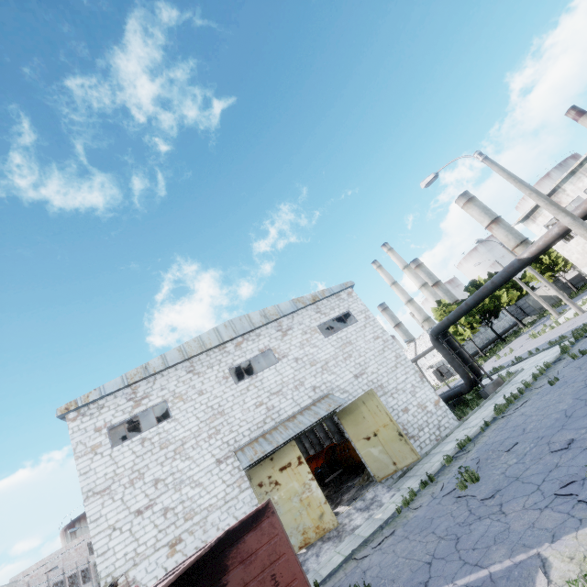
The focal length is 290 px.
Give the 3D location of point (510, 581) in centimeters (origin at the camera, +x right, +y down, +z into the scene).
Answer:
(384, 509, 520)

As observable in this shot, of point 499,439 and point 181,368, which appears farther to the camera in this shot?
point 181,368

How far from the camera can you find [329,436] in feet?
120

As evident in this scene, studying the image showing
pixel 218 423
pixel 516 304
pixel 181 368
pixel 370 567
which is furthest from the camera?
pixel 516 304

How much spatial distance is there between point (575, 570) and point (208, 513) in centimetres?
1322

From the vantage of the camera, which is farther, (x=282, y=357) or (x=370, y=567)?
(x=282, y=357)

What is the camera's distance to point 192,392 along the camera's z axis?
52.8 feet

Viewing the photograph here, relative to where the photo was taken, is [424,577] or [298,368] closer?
[424,577]

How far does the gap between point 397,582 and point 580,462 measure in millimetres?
5327

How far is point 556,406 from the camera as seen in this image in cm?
1098

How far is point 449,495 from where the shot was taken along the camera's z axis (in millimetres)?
9797

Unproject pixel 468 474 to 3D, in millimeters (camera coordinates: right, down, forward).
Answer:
(5562, 5767, 9344)

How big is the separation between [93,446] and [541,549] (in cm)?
1672

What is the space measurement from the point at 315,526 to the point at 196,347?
10.6 meters

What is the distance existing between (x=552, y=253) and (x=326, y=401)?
157ft

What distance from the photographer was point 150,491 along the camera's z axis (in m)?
13.4

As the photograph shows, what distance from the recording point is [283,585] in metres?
7.23

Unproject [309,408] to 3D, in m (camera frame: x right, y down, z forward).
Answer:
(0.89, 6.39, 16.28)

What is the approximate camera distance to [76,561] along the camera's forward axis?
154 feet

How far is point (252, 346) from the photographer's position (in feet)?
59.7

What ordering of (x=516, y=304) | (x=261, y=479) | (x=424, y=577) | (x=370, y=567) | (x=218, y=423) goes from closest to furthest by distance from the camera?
(x=424, y=577), (x=370, y=567), (x=261, y=479), (x=218, y=423), (x=516, y=304)

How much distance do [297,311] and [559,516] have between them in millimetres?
15501

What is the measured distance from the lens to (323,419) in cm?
1642
